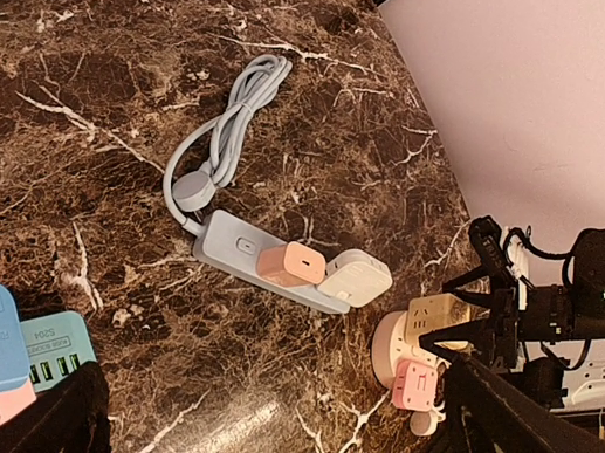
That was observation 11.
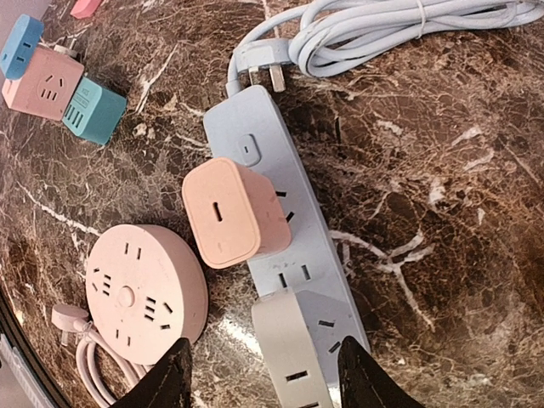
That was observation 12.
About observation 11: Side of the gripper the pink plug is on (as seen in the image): right
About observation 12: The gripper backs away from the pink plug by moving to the right.
